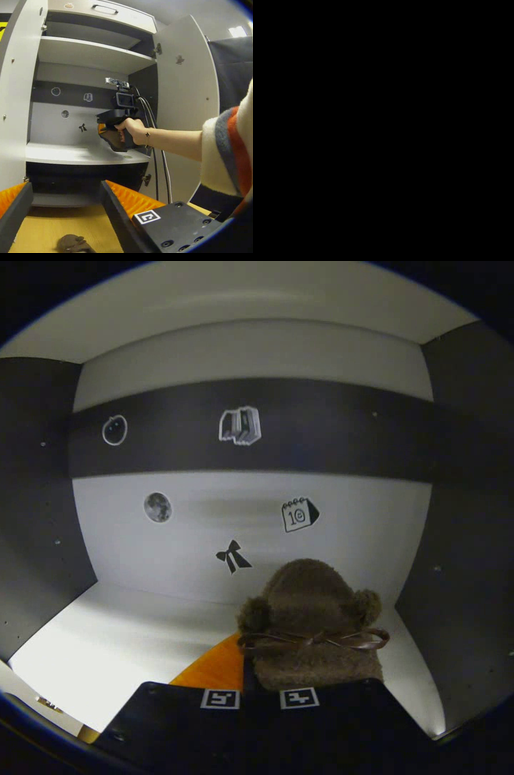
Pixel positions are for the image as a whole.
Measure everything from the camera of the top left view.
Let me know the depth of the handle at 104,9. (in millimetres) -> That's 433 mm.
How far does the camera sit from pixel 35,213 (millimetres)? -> About 412 mm from the camera.
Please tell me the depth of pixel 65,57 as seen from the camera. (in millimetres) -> Roughly 524 mm from the viewpoint.
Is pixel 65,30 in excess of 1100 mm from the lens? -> No
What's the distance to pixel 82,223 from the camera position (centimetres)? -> About 45.0 cm from the camera.
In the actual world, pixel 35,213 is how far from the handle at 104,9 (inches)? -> Around 41.1 in.
